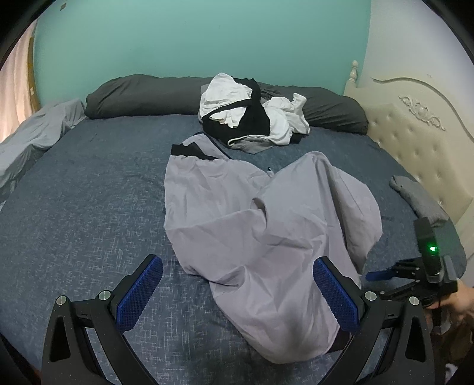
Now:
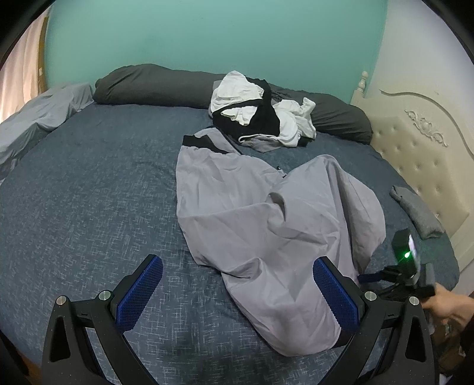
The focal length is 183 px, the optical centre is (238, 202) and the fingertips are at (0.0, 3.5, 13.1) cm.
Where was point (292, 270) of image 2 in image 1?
[278, 277]
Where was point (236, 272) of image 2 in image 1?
[223, 280]
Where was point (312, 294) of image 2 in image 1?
[296, 303]
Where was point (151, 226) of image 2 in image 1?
[141, 239]
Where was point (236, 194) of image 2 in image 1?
[223, 201]
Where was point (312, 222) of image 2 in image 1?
[295, 227]
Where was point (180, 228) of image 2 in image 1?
[169, 240]
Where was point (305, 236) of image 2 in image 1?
[289, 242]
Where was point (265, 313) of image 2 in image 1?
[249, 322]
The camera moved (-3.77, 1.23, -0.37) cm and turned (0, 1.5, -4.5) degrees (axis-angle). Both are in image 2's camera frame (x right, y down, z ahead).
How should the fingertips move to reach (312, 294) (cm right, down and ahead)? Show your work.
In image 1: (296, 303)
Lens distortion: too large to triangulate
Depth ≈ 20.0 cm
Right of the camera ≈ 9.7 cm
Down from the camera ≈ 11.8 cm
From the fingertips = (right, down, depth) - fingertips = (9.7, 11.8, 20.0) - (0.0, 3.5, 13.1) = (9.7, 8.3, 6.9) cm
Would the fingertips close on that exact spot? no
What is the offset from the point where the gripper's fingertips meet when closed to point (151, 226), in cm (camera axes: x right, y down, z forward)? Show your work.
In image 1: (141, 239)
Lens distortion: too large to triangulate
Depth ≈ 31.9 cm
Right of the camera ≈ -16.6 cm
Down from the camera ≈ 4.5 cm
From the fingertips = (right, down, depth) - fingertips = (-16.6, 4.5, 31.9) - (0.0, 3.5, 13.1) = (-16.6, 1.0, 18.8) cm
Would the fingertips close on that exact spot? no
